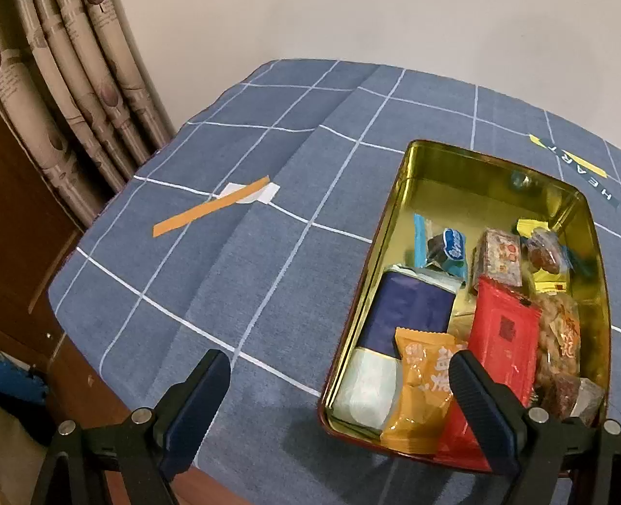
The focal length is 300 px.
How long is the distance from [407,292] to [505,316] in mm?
69

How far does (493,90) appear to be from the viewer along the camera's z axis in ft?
1.239

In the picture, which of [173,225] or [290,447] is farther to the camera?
[173,225]

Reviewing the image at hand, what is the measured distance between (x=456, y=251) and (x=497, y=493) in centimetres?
17.8

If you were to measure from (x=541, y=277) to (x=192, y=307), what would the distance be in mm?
266

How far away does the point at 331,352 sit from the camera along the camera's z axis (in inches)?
7.68

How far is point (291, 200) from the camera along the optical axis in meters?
0.273

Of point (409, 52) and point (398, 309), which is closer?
point (398, 309)

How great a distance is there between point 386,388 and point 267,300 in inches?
4.22

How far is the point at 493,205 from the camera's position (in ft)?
0.803

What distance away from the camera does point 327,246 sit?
0.245 metres

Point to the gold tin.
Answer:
(392, 213)

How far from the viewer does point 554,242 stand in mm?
175

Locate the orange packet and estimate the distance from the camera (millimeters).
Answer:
[421, 393], 141 millimeters

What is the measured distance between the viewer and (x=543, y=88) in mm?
319

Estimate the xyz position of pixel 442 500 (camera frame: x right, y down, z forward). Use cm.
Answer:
(7.9, 15.4, 12.5)

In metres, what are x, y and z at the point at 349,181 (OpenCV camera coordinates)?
(0.037, -0.070, 0.286)

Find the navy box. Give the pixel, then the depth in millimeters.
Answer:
[411,312], 184 millimeters

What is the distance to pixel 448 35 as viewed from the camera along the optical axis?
34.8cm

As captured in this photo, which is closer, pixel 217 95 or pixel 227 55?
pixel 227 55

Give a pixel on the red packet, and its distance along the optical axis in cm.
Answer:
[498, 349], 13.2 cm
